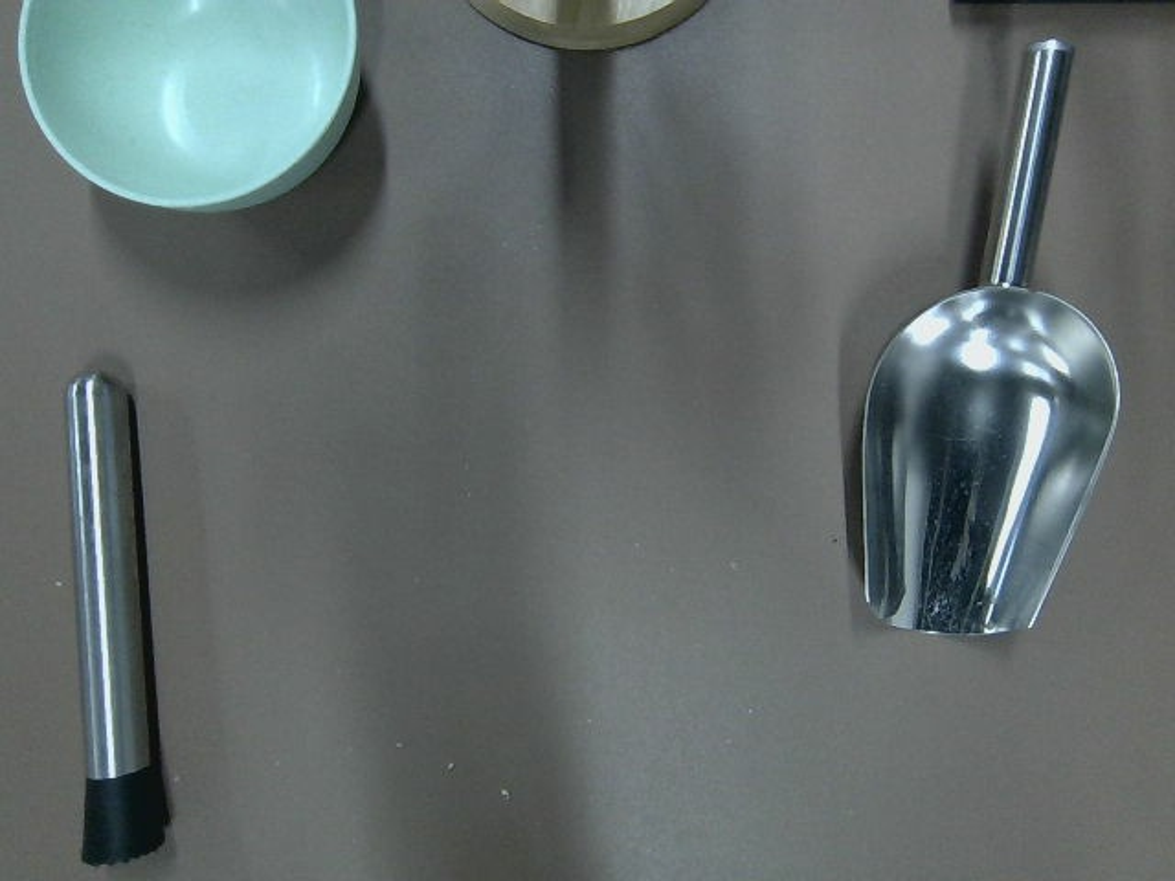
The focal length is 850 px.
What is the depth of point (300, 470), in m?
0.38
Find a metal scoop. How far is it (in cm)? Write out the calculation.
Location: (994, 393)
Edges: (925, 312), (1116, 388)
Span in pixels = sqrt((1116 - 925)^2 + (388 - 312)^2) = 206 px
True span: about 7.9 cm
Depth = focal length * true span / span in pixels = 850 * 7.9 / 206 = 32.6 cm
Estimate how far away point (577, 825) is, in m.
0.37
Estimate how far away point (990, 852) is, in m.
0.36
